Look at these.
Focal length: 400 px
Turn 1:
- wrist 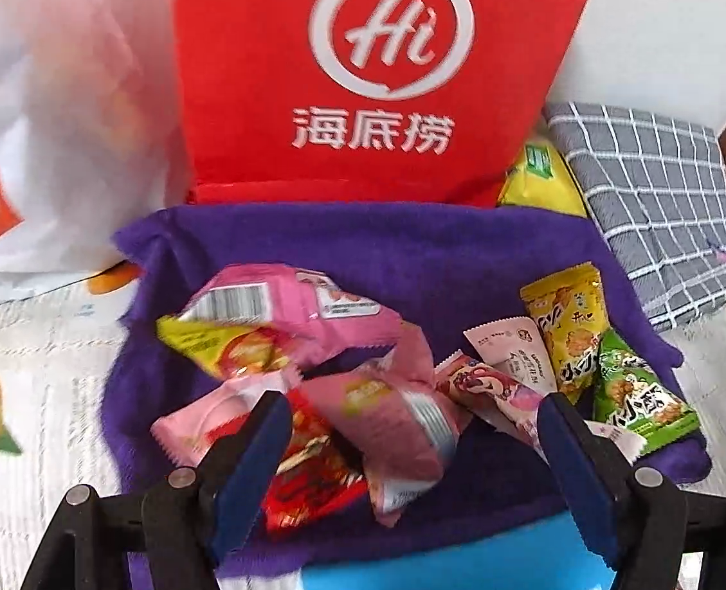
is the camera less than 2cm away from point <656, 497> Nope.
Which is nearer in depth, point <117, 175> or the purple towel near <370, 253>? Point <117, 175>.
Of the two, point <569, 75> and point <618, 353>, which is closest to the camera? Point <618, 353>.
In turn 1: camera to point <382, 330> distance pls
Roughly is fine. Roughly 18cm.
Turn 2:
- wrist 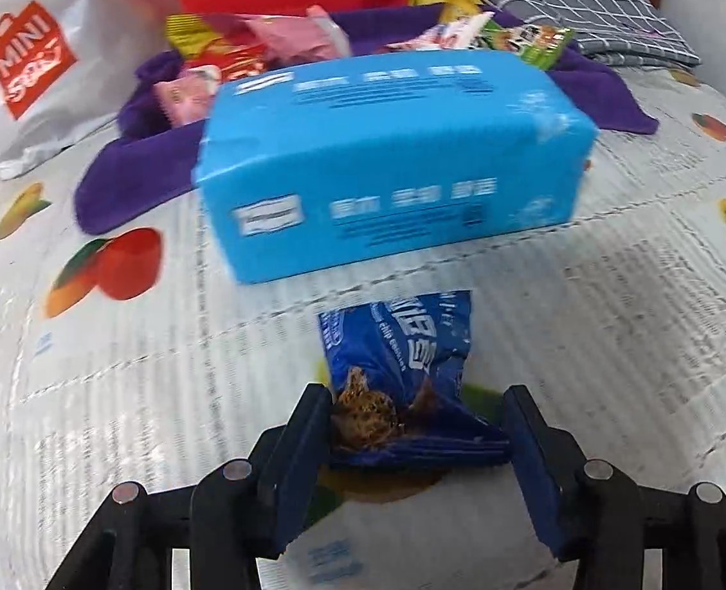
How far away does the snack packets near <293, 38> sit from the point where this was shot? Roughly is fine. Roughly 20cm.
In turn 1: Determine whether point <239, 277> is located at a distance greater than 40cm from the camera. Nope.
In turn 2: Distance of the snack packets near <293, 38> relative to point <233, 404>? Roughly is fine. Roughly 20cm.
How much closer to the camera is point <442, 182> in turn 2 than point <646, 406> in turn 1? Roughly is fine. 4cm.
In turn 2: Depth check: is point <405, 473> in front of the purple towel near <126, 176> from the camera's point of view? Yep.
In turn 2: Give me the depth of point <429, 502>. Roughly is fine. Roughly 10cm.
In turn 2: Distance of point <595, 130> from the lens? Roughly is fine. Roughly 13cm.
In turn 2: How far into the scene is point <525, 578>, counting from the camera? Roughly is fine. Roughly 8cm.
